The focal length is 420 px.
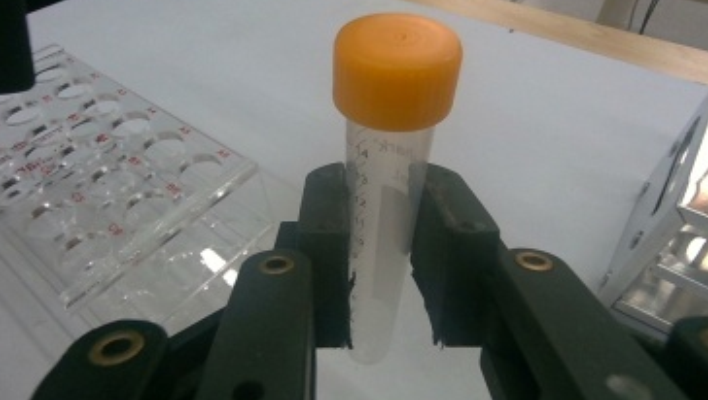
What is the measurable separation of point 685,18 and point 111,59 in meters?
2.30

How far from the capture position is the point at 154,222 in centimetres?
14.3

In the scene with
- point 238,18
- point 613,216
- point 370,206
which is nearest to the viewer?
point 370,206

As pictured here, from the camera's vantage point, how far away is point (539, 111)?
296 mm

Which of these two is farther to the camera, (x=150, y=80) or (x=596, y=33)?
(x=596, y=33)

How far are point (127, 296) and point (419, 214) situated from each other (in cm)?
16.8

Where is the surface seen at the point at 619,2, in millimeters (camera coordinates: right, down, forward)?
(812, -604, 1298)

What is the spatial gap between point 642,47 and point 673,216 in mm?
323

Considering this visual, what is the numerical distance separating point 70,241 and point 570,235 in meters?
0.23

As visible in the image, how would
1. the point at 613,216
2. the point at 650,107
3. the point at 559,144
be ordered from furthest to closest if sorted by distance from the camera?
1. the point at 650,107
2. the point at 559,144
3. the point at 613,216

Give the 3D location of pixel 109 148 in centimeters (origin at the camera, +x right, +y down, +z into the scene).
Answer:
(-10.0, -2.1, 17.1)

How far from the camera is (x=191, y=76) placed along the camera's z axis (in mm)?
331

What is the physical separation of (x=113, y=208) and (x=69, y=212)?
16 mm

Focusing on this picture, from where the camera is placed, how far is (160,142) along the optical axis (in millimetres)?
173

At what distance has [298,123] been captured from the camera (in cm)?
29.1

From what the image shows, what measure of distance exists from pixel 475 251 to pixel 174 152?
13.5 cm

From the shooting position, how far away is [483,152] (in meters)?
0.27

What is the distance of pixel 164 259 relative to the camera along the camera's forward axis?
0.21 metres

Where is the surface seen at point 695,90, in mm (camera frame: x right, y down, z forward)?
(250, -80, 310)

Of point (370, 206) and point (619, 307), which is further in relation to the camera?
point (619, 307)

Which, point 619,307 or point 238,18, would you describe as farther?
point 238,18

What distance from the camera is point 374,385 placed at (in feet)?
0.57

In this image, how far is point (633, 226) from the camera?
206mm
